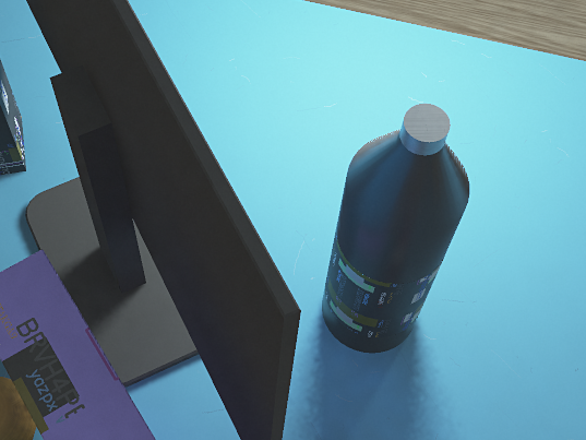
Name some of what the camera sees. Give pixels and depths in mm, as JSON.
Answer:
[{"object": "monitor", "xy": [165, 197], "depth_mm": 554}]

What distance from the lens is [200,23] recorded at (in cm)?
103.4

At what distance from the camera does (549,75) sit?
3.348 ft

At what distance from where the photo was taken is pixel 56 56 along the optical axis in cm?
82.2

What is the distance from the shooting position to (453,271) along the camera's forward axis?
35.70 inches

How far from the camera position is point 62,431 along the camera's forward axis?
1.634 feet

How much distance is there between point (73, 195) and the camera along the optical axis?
0.913m

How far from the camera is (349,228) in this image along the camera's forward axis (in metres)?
0.697
